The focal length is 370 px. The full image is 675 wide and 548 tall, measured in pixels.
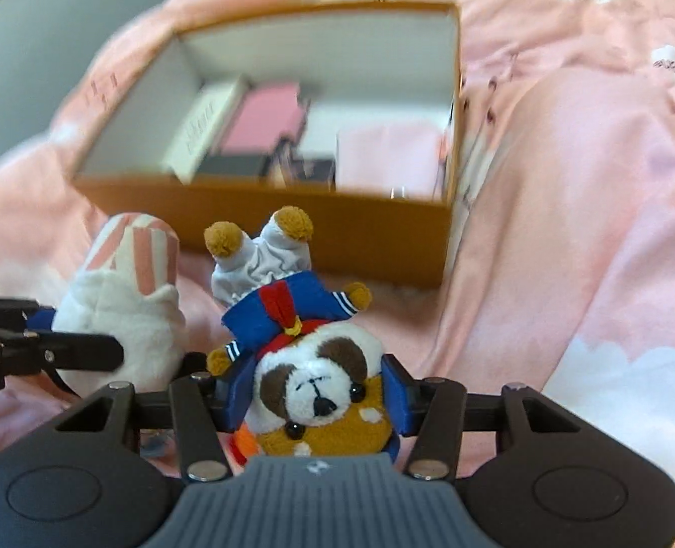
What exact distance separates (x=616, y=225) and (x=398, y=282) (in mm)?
162

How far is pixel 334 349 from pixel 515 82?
32.2 cm

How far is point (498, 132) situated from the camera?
0.29 metres

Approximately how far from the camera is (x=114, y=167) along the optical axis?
28.9 cm

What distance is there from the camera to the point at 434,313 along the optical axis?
10.37 inches

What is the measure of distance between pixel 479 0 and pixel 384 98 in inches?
8.11

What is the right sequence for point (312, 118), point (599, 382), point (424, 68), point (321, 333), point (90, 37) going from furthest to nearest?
point (90, 37)
point (312, 118)
point (424, 68)
point (599, 382)
point (321, 333)

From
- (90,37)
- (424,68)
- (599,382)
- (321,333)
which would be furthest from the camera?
(90,37)

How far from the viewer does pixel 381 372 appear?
129mm

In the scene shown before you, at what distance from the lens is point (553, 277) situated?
19.3cm

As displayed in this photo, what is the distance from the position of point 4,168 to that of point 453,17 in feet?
1.67

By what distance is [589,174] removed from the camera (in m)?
0.19

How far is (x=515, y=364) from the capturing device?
7.78 inches

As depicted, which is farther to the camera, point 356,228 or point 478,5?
point 478,5

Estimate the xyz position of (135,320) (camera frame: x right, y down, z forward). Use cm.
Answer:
(-10.2, 2.4, 17.0)

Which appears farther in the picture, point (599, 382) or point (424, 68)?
point (424, 68)

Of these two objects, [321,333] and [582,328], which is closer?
[321,333]

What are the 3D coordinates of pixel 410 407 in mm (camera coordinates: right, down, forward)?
(19, 34, 91)

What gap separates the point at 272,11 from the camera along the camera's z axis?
300mm

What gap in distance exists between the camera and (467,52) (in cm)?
36.8

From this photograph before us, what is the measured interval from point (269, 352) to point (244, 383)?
0.066ft

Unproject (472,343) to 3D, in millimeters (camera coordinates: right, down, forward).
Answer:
(82, 41, 215)

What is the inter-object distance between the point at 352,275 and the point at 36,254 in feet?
1.08
